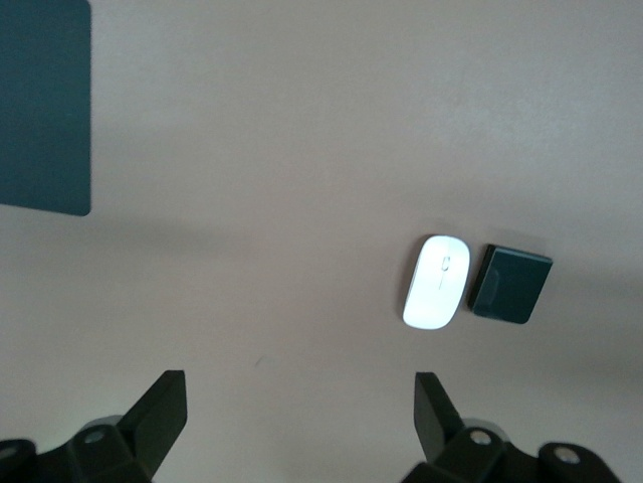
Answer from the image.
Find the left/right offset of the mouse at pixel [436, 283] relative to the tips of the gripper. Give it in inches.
5.2 in right
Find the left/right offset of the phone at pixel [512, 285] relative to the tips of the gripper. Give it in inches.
8.7 in right
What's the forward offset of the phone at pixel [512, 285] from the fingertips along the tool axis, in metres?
Around 0.274 m
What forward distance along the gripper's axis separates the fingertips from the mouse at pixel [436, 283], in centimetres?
Around 25.9 cm
